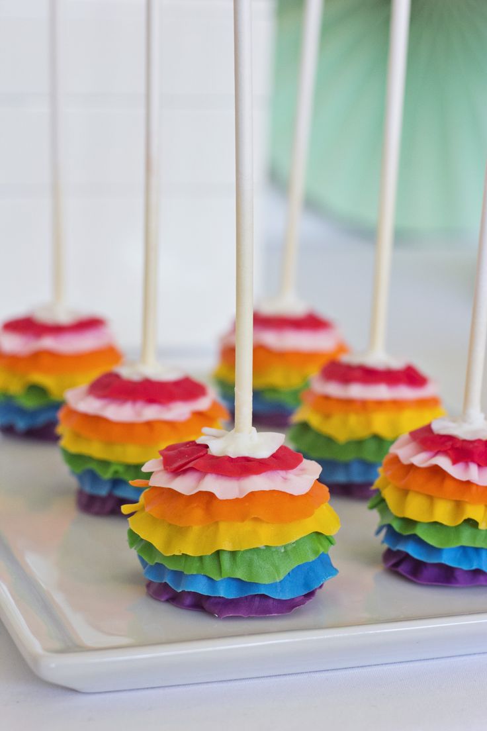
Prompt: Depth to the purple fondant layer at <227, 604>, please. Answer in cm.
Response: Approximately 33.6cm.

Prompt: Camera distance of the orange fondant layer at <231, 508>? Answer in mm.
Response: Approximately 333mm.

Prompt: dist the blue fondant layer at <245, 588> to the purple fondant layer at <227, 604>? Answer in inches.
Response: Approximately 0.2in.

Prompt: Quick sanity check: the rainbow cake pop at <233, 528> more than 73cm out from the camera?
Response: No.

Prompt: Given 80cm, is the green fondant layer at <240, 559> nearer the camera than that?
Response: Yes.

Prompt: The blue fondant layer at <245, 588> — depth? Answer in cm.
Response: Approximately 33.4cm.

